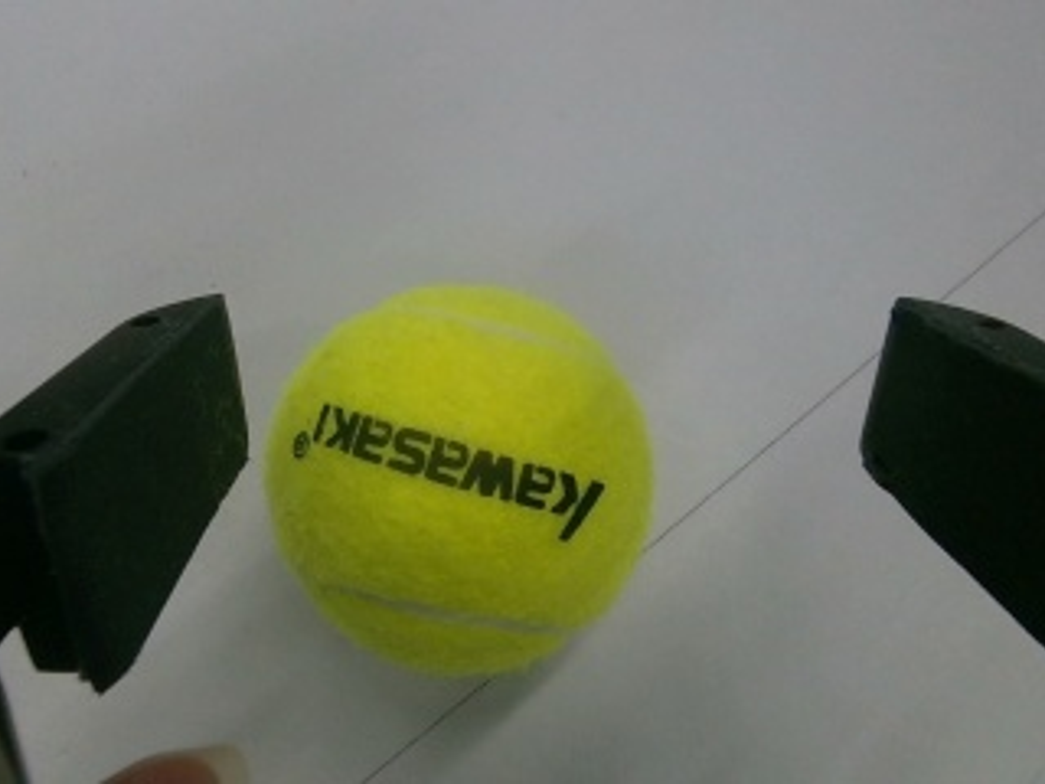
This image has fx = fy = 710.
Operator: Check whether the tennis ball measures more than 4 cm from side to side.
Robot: Yes.
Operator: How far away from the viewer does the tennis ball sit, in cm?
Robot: The tennis ball lies at roughly 9.6 cm from the camera.
